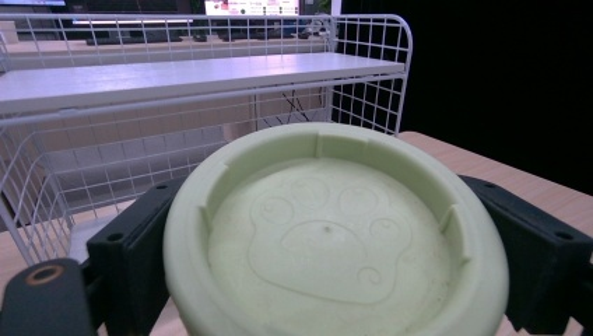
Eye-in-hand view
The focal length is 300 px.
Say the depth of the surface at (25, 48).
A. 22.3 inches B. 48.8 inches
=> B. 48.8 inches
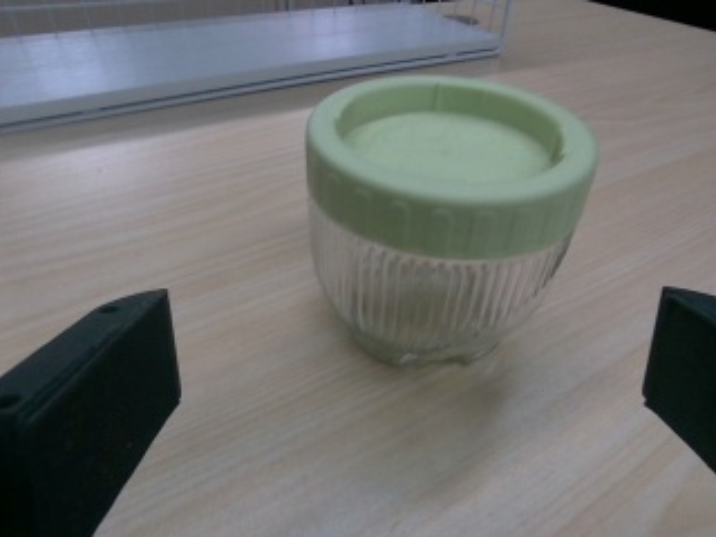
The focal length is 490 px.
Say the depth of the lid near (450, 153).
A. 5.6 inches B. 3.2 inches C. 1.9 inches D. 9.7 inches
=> A. 5.6 inches
